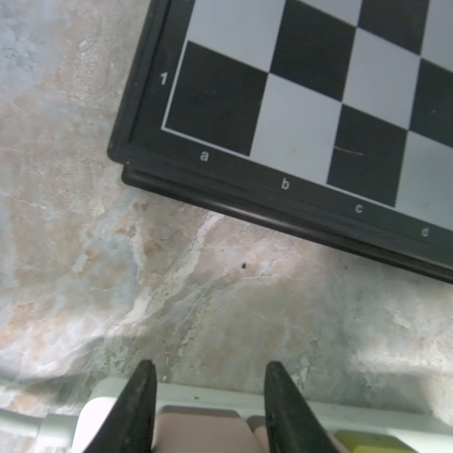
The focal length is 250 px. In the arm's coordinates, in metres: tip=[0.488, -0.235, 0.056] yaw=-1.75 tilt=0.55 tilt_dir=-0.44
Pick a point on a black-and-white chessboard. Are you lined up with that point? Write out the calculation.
Black-and-white chessboard: pixel (381, 118)
Spot straight below the gripper: (193, 332)
Error right in the image ≈ 0.087 m
Error up in the image ≈ 0.102 m
Image right, in the arm's axes = (cos(yaw), sin(yaw)) = (cos(-1.75), sin(-1.75)) = (-0.178, -0.984)
Image up, in the arm's axes = (-sin(yaw), cos(yaw)) = (0.984, -0.178)
Move = error right * image right + error up * image up = 0.087 * (-0.178, -0.984) + 0.102 * (0.984, -0.178) = (0.085, -0.104) m
Target = tip + move = (0.488, -0.235) + (0.085, -0.104) = (0.573, -0.339) m
Length of the move = sqrt(0.085^2 + (-0.104)^2) = 0.134 m
Lined up (within 0.02 m)? 0.134 >= 0.02, so no
